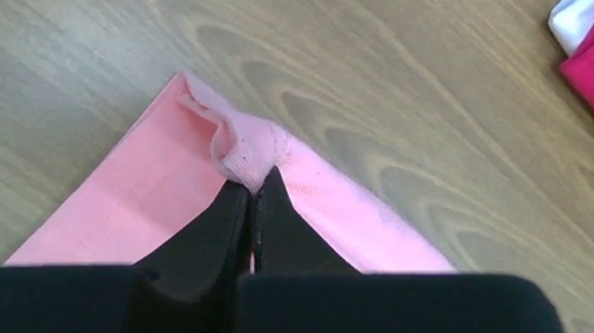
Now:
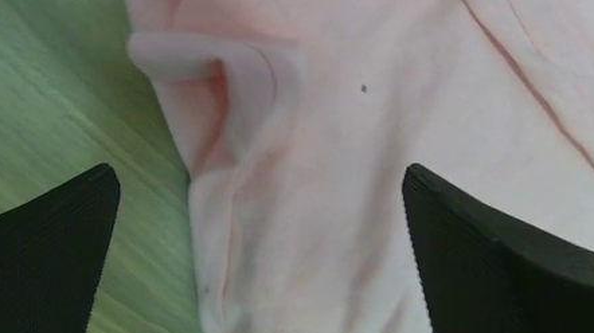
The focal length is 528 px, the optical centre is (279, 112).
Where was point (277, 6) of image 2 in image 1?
hidden
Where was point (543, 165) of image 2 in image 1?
out of view
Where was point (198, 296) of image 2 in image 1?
out of view
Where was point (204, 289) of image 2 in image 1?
out of view
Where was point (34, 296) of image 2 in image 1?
on the gripper
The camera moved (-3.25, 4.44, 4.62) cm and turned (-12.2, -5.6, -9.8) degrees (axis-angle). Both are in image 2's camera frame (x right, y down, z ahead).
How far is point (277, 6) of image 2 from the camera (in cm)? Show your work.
Same point in image 1: hidden, so can't triangulate
Estimated depth ≈ 19.5 cm
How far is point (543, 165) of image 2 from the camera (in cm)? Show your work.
Same point in image 1: out of view, so can't triangulate
Estimated depth ≈ 23.3 cm
